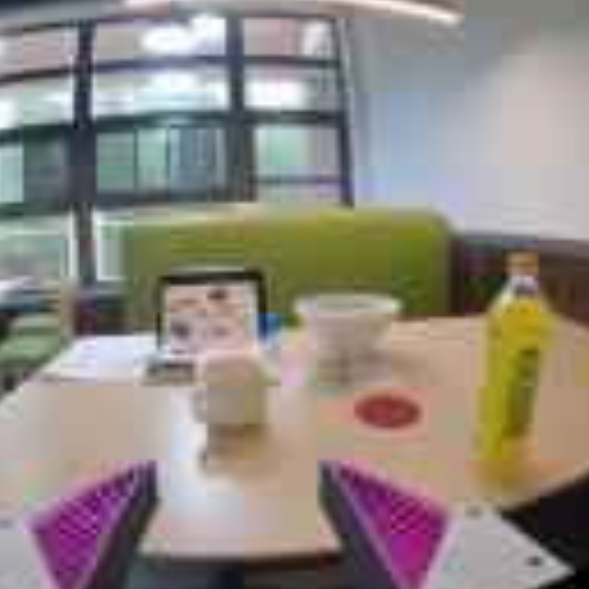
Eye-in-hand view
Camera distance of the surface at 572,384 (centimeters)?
Estimated at 55.3 cm.
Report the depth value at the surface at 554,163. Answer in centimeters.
Estimated at 121.7 cm.
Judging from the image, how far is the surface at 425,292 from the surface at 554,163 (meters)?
The distance is about 0.763 m.
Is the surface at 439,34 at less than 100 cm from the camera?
No.
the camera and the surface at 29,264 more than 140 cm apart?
Yes.
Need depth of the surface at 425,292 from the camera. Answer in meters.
That's 1.574 m.
